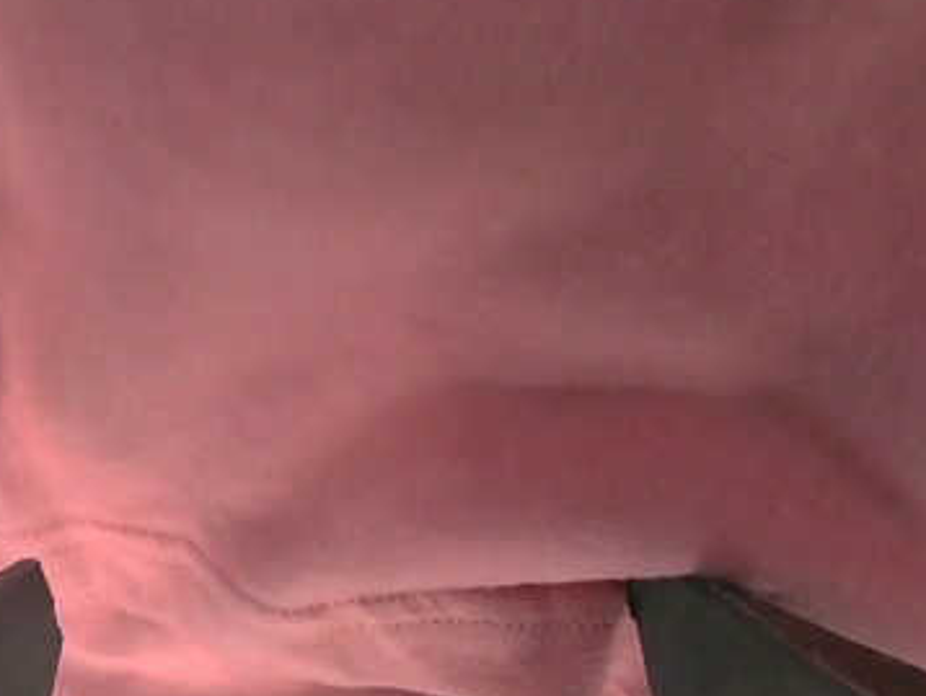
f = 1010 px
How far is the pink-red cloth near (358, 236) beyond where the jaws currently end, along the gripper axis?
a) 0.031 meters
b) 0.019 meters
a)
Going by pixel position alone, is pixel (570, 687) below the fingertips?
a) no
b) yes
b)
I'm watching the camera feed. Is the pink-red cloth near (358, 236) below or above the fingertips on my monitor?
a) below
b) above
b)
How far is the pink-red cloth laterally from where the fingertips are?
0.003 meters right.
